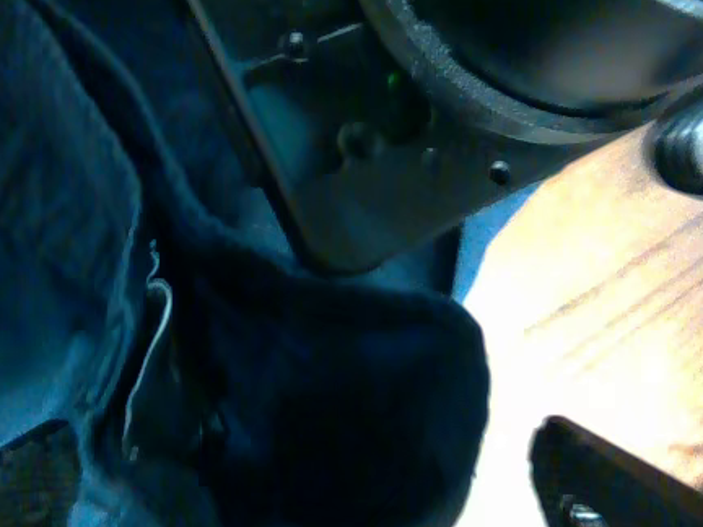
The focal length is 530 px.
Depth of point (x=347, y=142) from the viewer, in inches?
About 2.9 inches.

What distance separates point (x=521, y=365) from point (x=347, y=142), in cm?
They're about 17.7 centimeters apart.

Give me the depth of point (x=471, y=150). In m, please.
Around 0.077 meters.

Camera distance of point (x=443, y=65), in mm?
The camera is 68 millimeters from point (x=443, y=65).

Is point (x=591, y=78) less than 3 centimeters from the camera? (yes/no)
No

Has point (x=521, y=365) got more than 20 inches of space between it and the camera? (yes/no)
No

